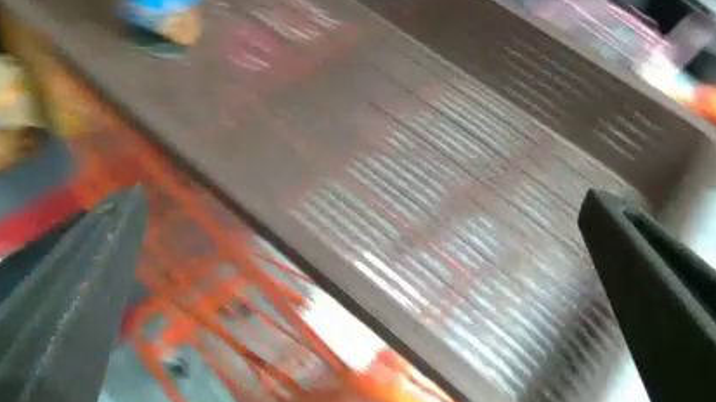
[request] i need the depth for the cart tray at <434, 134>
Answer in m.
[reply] It's 0.54 m away.
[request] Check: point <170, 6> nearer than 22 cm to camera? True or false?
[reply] False
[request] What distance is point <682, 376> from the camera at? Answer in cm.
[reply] The camera is 9 cm from point <682, 376>.
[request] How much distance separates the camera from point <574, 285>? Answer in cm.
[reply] Estimated at 47 cm.
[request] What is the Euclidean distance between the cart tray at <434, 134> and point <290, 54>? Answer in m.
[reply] Roughly 0.16 m.
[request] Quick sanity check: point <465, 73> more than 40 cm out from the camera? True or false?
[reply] True
